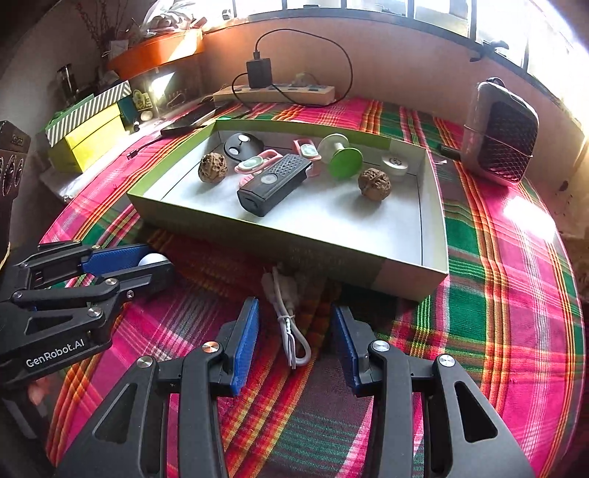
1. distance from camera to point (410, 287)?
Estimated at 117 mm.
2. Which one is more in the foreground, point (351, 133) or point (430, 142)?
Point (351, 133).
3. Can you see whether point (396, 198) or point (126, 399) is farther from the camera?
My answer is point (396, 198).
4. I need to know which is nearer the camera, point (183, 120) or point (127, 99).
Closer: point (183, 120)
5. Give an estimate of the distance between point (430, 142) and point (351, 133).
Estimated: 174 mm.
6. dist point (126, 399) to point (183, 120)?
That's roughly 421 mm.
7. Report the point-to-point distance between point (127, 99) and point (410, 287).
That's roughly 728 mm.
